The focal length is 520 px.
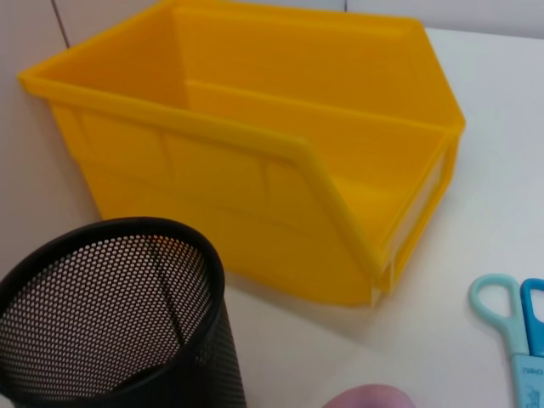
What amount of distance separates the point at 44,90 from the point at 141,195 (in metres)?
0.078

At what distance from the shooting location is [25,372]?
0.193 m

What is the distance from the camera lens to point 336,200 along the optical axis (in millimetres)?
224

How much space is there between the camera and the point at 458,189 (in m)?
0.366

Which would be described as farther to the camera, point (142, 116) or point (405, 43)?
point (405, 43)

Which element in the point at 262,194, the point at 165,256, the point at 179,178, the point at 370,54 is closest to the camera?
the point at 165,256

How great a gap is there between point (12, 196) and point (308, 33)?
0.674ft

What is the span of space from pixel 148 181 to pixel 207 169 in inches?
2.12

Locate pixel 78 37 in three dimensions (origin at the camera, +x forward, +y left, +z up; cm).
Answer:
(32.1, 11.5, 10.4)

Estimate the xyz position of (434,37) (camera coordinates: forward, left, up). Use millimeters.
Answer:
(574, -185, 185)

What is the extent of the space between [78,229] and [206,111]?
21.8 centimetres

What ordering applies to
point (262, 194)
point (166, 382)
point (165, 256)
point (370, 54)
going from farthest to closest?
point (370, 54) → point (262, 194) → point (165, 256) → point (166, 382)

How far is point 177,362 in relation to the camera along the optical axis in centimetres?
15.4

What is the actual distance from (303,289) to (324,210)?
0.074 meters

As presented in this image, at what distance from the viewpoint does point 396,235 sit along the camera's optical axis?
0.254 m

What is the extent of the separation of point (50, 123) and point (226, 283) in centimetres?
14.5

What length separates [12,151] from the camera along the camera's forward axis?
30.1 cm

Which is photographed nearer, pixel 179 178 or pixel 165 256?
pixel 165 256

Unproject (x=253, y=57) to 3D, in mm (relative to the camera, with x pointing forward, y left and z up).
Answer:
(359, 9, 103)

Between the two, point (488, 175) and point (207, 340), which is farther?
point (488, 175)

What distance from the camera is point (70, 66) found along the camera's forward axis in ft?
1.012

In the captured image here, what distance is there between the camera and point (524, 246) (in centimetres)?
31.7

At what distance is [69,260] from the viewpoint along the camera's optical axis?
8.16 inches
